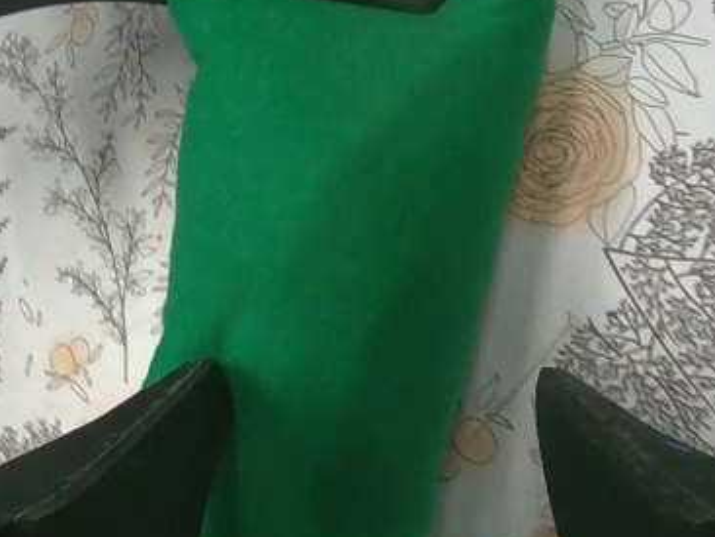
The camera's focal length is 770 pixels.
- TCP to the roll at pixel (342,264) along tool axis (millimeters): 18
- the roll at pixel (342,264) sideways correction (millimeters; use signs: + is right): -7
